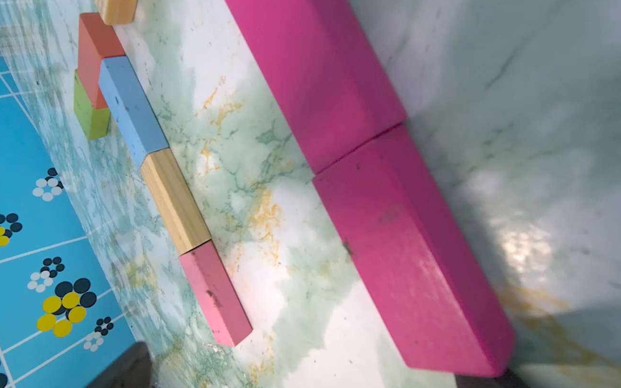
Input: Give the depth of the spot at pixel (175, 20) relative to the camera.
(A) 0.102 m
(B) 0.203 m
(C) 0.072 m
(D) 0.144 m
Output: D
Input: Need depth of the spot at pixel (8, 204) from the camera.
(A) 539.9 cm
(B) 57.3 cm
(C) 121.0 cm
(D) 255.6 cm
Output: B
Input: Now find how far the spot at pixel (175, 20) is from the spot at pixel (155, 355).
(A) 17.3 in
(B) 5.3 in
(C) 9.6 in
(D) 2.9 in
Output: A
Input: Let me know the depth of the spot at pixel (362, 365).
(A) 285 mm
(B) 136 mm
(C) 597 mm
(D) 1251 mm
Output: B
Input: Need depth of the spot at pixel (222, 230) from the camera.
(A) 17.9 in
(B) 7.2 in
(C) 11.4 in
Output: B
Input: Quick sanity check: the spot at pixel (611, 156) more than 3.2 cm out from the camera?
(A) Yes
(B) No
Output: A
